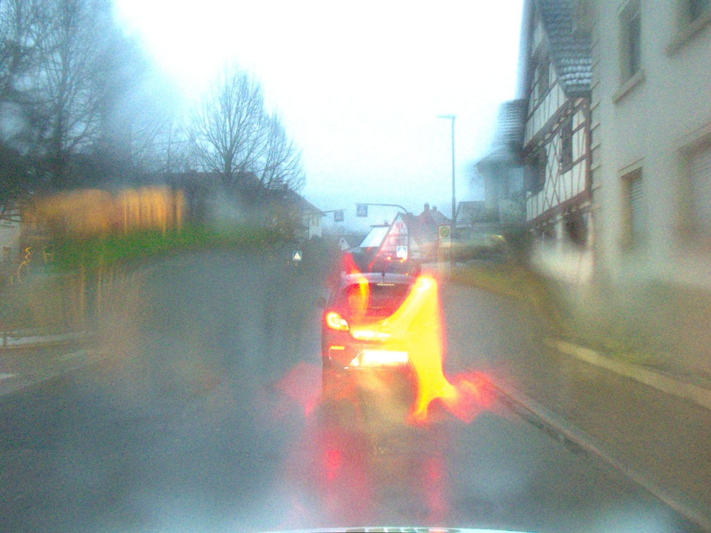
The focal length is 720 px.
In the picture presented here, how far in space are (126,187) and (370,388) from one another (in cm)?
1808

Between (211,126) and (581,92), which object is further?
(211,126)

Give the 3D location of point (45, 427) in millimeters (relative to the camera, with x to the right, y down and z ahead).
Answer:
(-2995, 1481, 6995)

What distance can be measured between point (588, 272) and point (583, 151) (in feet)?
8.32

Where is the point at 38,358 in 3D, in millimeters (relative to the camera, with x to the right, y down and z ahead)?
(-5054, 1398, 11529)

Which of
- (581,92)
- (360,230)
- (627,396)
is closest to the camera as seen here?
(627,396)

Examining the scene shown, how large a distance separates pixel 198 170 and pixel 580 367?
18.5m

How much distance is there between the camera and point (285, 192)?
38761 millimetres

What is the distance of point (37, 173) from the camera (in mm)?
19140

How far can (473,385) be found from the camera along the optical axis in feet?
31.4

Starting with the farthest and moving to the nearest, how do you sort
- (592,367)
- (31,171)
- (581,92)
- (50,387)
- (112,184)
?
1. (112,184)
2. (31,171)
3. (581,92)
4. (592,367)
5. (50,387)

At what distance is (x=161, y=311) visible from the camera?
19.7 meters

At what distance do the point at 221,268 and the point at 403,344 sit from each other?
5930cm

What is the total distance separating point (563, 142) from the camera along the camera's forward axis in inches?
703

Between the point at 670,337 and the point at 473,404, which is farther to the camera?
the point at 670,337

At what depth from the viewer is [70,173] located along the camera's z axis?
64.2 feet

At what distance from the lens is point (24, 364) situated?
10728 millimetres

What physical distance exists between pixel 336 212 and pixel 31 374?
5103cm

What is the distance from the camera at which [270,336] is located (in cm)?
1611

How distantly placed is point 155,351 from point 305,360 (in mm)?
5131

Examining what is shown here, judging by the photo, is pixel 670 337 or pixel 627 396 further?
pixel 670 337

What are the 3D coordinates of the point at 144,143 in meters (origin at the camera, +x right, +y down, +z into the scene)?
(-6.25, -3.49, 21.34)

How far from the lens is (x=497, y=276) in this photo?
36.7 m
